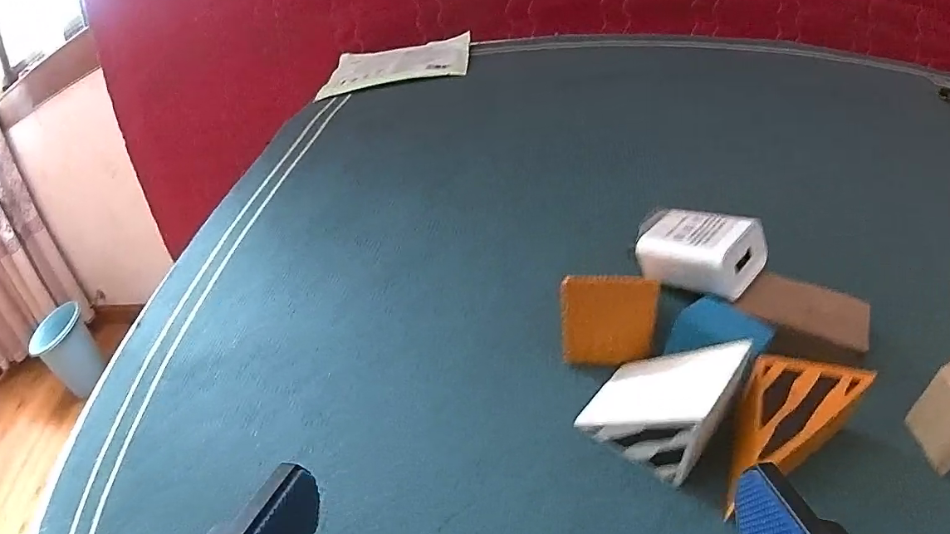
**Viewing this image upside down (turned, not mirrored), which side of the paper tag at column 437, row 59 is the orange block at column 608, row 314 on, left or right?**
left

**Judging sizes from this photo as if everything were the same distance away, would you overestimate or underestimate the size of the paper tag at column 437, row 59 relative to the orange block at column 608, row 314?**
underestimate

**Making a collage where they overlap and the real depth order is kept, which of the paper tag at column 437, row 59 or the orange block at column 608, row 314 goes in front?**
the orange block

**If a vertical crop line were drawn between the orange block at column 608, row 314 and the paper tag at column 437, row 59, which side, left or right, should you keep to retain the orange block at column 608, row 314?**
right

